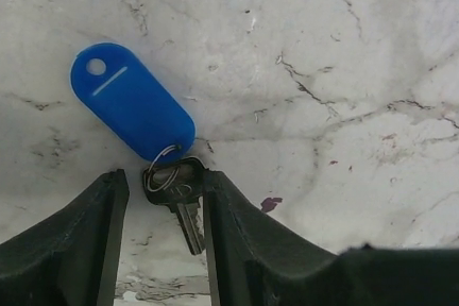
the tiny blue-headed key horizontal side vs hand: Left.
TCP approach distance the tiny blue-headed key: 1.2 cm.
